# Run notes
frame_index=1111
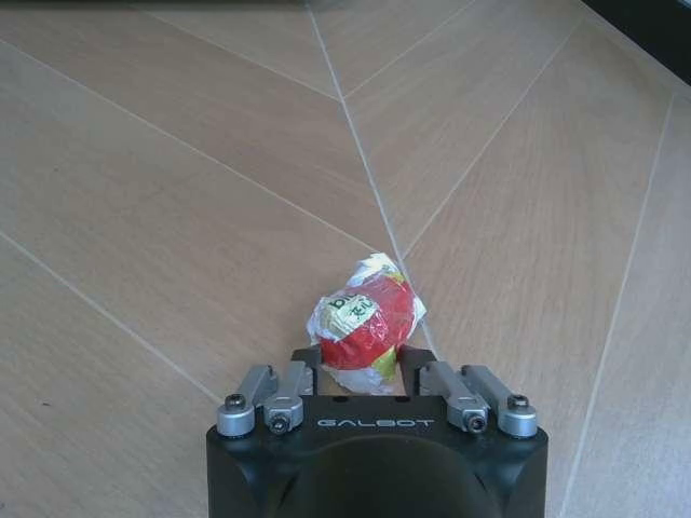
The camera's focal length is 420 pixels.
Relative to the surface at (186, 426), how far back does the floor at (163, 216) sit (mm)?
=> 82
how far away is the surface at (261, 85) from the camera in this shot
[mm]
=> 411
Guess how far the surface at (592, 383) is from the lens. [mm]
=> 256
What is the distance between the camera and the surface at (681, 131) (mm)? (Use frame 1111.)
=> 446
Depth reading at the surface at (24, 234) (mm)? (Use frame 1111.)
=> 275
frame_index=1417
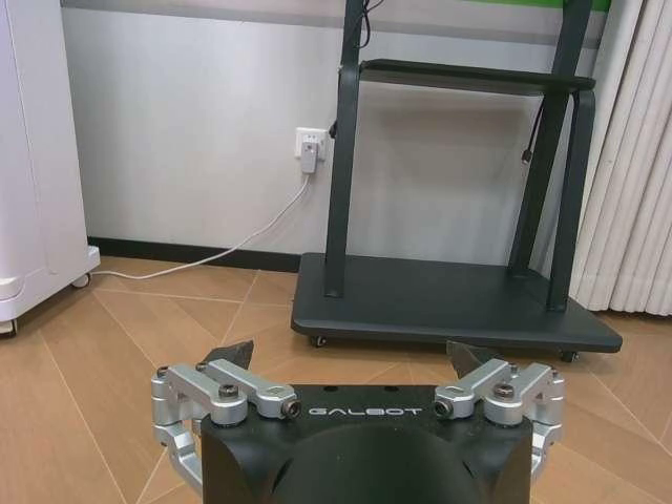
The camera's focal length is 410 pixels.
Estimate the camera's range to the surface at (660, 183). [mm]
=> 1019
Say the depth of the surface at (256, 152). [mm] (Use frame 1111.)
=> 350
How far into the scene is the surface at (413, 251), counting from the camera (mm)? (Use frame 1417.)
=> 1255
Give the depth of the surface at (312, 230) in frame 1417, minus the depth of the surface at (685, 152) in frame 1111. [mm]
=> 822
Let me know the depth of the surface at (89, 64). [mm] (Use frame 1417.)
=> 1111
